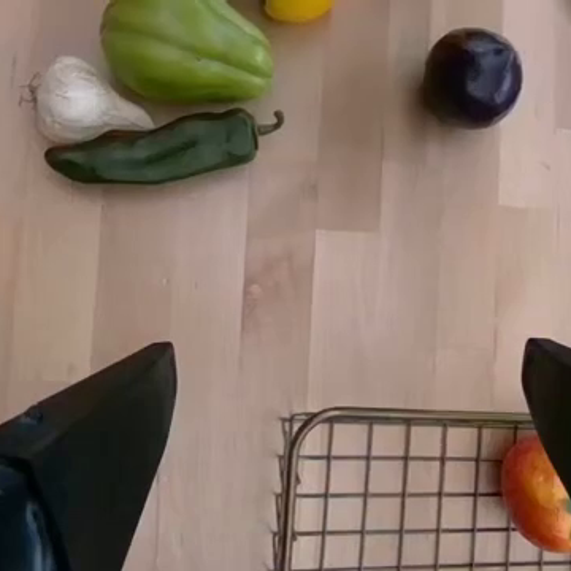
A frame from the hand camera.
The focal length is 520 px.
Prompt: find the forward offset of the small round dark-purple fruit @ (473, 75) from the fingertips along the gripper's axis
Answer in centimeters.
Response: 27 cm

Prompt: Sideways move to line up with the small round dark-purple fruit @ (473, 75), please. Answer in centimeters.
Response: 11 cm right

Prompt: What vertical jog, in the gripper's frame, puts the fingertips in line with the small round dark-purple fruit @ (473, 75)? Answer in centimeters.
Response: 7 cm up

